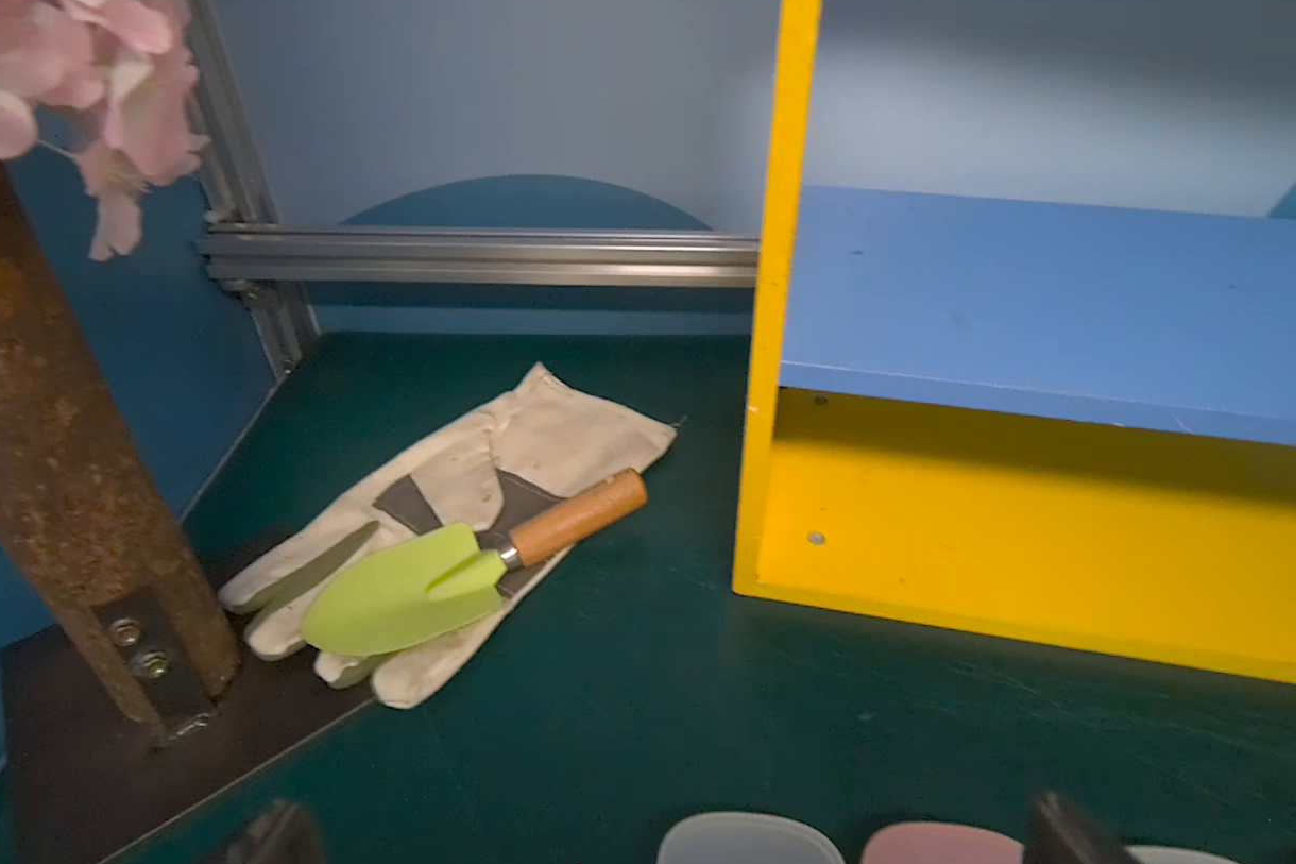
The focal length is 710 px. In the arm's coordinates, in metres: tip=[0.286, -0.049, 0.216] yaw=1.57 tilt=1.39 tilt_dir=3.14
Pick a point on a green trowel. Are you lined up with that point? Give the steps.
Green trowel: pixel (419, 588)
Going straight down, the gripper lands: below the picture
Error right in the picture ≈ -0.130 m
Error up in the picture ≈ 0.201 m
Picture right, in the arm's axes = (cos(yaw), sin(yaw)) = (cos(1.57), sin(1.57)) = (0.001, 1.000)
Picture up, in the arm's axes = (-sin(yaw), cos(yaw)) = (-1.000, 0.001)
Move = error right · picture right + error up · picture up = -0.130 · (0.001, 1.000) + 0.201 · (-1.000, 0.001) = (-0.201, -0.130) m
Target = tip + move = (0.286, -0.049) + (-0.201, -0.130) = (0.085, -0.179) m
Length of the move = √((-0.201)² + (-0.130)²) = 0.239 m
Lined up (within 0.02 m)? 0.239 ≥ 0.02, so no
